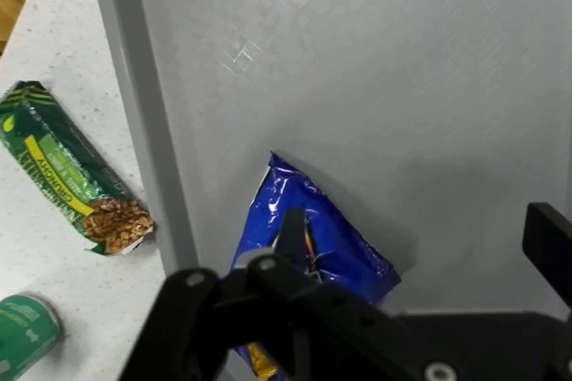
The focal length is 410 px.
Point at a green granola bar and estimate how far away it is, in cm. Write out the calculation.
Position in the image: (49, 158)
Edge pixels: (4, 94), (134, 248)
Apparent size = √((134 - 4)² + (248 - 94)²) = 202 px
Physical size ≈ 13.6 cm
Depth = focal length × physical size / apparent size = 410 × 13.6 / 202 = 27.6 cm
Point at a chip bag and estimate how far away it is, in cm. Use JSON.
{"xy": [340, 253], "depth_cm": 24.7}
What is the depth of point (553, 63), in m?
0.248
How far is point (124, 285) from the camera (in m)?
0.333
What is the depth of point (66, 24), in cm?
27.6
